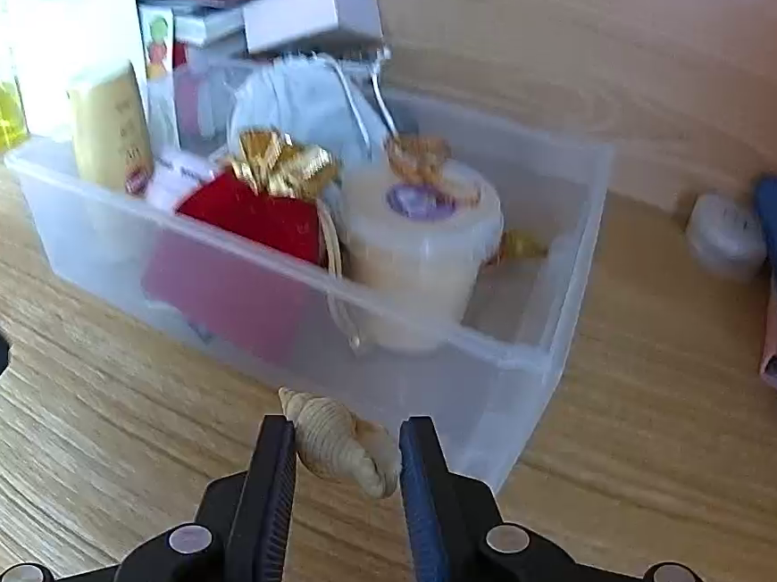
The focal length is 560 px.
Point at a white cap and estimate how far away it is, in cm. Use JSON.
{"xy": [392, 216], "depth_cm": 21.0}
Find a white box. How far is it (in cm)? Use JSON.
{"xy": [322, 14], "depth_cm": 31.0}
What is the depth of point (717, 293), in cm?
29.0
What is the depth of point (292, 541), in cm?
18.0
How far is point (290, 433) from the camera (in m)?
0.111
